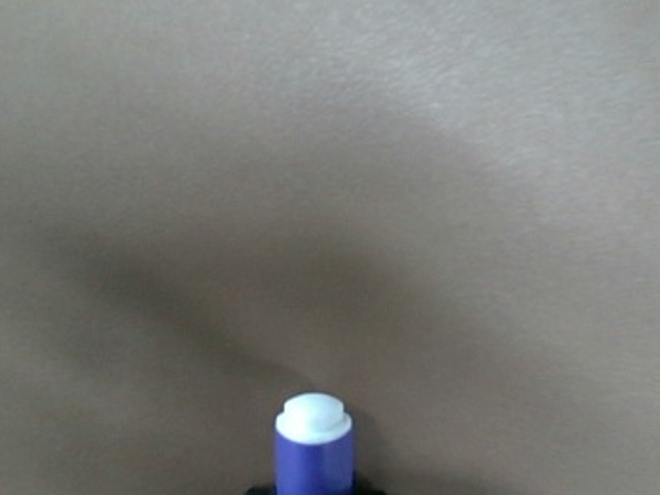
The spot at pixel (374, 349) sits 5.8 inches from the camera.
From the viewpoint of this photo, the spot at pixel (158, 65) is 5.5 inches away.
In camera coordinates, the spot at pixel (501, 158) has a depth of 5.5 inches.
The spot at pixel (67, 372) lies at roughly 5.9 inches from the camera.
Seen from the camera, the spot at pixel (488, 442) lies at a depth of 5.9 inches.
